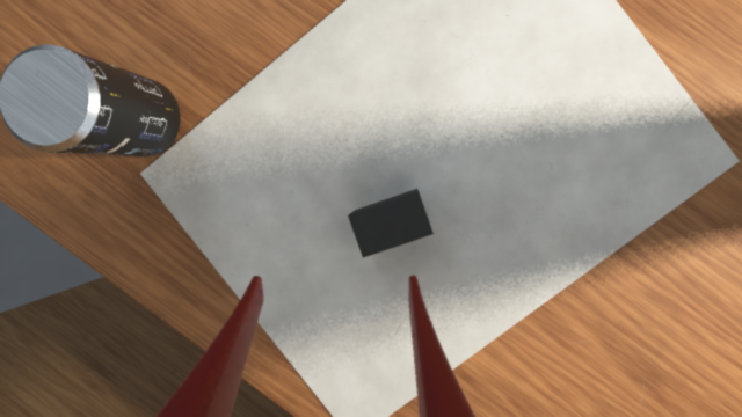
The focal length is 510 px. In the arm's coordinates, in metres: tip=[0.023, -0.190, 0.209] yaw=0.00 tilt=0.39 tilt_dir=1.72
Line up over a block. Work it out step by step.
Block: pixel (390, 222)
Spot straight below the gripper: (380, 211)
Offset right in the picture ≈ 0.007 m
Offset up in the picture ≈ -0.008 m
Picture right, in the arm's axes = (cos(yaw), sin(yaw)) = (cos(0.00), sin(0.00)) = (1.000, 0.000)
Picture up, in the arm's axes = (-sin(yaw), cos(yaw)) = (0.000, 1.000)
Move = offset right × picture right + offset up × picture up = 0.007 × (1.000, 0.000) + (-0.008) × (0.000, 1.000) = (0.007, -0.008) m
New position = tip + move = (0.023, -0.190) + (0.007, -0.008) = (0.030, -0.198) m
Length of the move = √(0.007² + (-0.008)²) = 0.011 m
Lined up to begin with (within 0.02 m)? 0.011 < 0.02, so yes
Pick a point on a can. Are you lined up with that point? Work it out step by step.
Can: pixel (85, 105)
Spot straight below the gripper: (380, 211)
Offset right in the picture ≈ -0.177 m
Offset up in the picture ≈ 0.070 m
Picture right, in the arm's axes = (cos(yaw), sin(yaw)) = (cos(0.00), sin(0.00)) = (1.000, 0.000)
Picture up, in the arm's axes = (-sin(yaw), cos(yaw)) = (0.000, 1.000)
Move = offset right × picture right + offset up × picture up = -0.177 × (1.000, 0.000) + 0.070 × (0.000, 1.000) = (-0.177, 0.070) m
New position = tip + move = (0.023, -0.190) + (-0.177, 0.070) = (-0.154, -0.120) m
Length of the move = √((-0.177)² + 0.070²) = 0.190 m
Lined up (within 0.02 m)? 0.190 ≥ 0.02, so no
